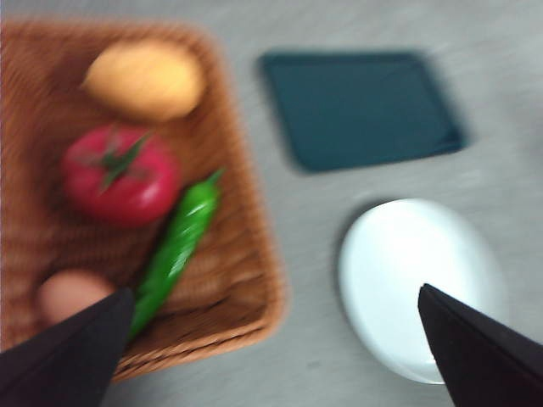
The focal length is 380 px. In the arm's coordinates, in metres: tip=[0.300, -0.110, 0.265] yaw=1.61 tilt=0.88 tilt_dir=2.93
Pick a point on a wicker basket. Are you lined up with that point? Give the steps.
Wicker basket: pixel (225, 305)
Where the gripper would land if it went straight down: (208, 357)
Error right in the image ~ 0.016 m
Error up in the image ~ 0.044 m
Image right, in the arm's axes = (cos(yaw), sin(yaw)) = (cos(1.61), sin(1.61)) = (-0.039, 0.999)
Image up, in the arm's axes = (-sin(yaw), cos(yaw)) = (-0.999, -0.039)
Move = error right * image right + error up * image up = 0.016 * (-0.039, 0.999) + 0.044 * (-0.999, -0.039) = (-0.045, 0.014) m
Goal = tip + move = (0.300, -0.110) + (-0.045, 0.014) = (0.255, -0.096) m
Distance to move = sqrt((-0.045)**2 + 0.014**2) = 0.047 m
Lined up (within 0.02 m)? 0.047 >= 0.02, so no
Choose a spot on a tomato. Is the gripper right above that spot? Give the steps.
Tomato: pixel (121, 175)
Where the gripper would land if it went straight down: (208, 357)
Error right in the image ~ -0.076 m
Error up in the image ~ 0.121 m
Image right, in the arm's axes = (cos(yaw), sin(yaw)) = (cos(1.61), sin(1.61)) = (-0.039, 0.999)
Image up, in the arm's axes = (-sin(yaw), cos(yaw)) = (-0.999, -0.039)
Move = error right * image right + error up * image up = -0.076 * (-0.039, 0.999) + 0.121 * (-0.999, -0.039) = (-0.118, -0.081) m
Goal = tip + move = (0.300, -0.110) + (-0.118, -0.081) = (0.182, -0.191) m
Distance to move = sqrt((-0.118)**2 + (-0.081)**2) = 0.143 m
Lined up (within 0.02 m)? 0.143 >= 0.02, so no
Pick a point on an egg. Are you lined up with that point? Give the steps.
Egg: pixel (70, 290)
Where the gripper would land if it went straight down: (208, 357)
Error right in the image ~ -0.097 m
Error up in the image ~ 0.042 m
Image right, in the arm's axes = (cos(yaw), sin(yaw)) = (cos(1.61), sin(1.61)) = (-0.039, 0.999)
Image up, in the arm's axes = (-sin(yaw), cos(yaw)) = (-0.999, -0.039)
Move = error right * image right + error up * image up = -0.097 * (-0.039, 0.999) + 0.042 * (-0.999, -0.039) = (-0.038, -0.099) m
Goal = tip + move = (0.300, -0.110) + (-0.038, -0.099) = (0.262, -0.209) m
Distance to move = sqrt((-0.038)**2 + (-0.099)**2) = 0.106 m
Lined up (within 0.02 m)? 0.106 >= 0.02, so no
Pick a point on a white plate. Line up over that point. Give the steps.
White plate: pixel (408, 243)
Where the gripper would land if it went straight down: (208, 357)
Error right in the image ~ 0.218 m
Error up in the image ~ 0.128 m
Image right, in the arm's axes = (cos(yaw), sin(yaw)) = (cos(1.61), sin(1.61)) = (-0.039, 0.999)
Image up, in the arm's axes = (-sin(yaw), cos(yaw)) = (-0.999, -0.039)
Move = error right * image right + error up * image up = 0.218 * (-0.039, 0.999) + 0.128 * (-0.999, -0.039) = (-0.136, 0.213) m
Goal = tip + move = (0.300, -0.110) + (-0.136, 0.213) = (0.164, 0.103) m
Distance to move = sqrt((-0.136)**2 + 0.213**2) = 0.253 m
Lined up already (within 0.02 m)? 0.253 >= 0.02, so no
